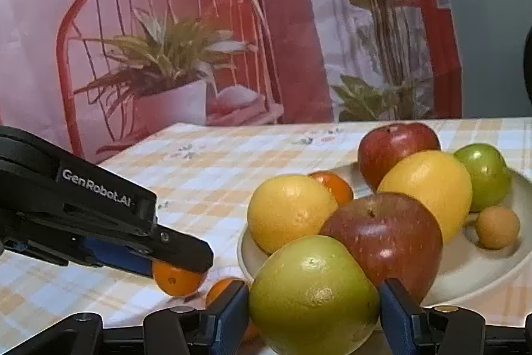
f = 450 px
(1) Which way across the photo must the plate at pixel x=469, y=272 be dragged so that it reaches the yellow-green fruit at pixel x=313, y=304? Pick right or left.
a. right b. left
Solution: b.
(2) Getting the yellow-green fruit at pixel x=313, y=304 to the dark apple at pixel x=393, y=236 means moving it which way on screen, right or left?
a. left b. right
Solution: b.
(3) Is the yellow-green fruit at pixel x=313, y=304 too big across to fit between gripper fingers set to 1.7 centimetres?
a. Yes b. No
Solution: a.
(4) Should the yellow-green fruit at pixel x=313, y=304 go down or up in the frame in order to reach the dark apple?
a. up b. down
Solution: a.
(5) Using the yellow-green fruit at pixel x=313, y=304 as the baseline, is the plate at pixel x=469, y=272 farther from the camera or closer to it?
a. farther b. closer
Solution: a.
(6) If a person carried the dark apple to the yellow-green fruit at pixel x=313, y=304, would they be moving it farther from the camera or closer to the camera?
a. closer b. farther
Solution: a.
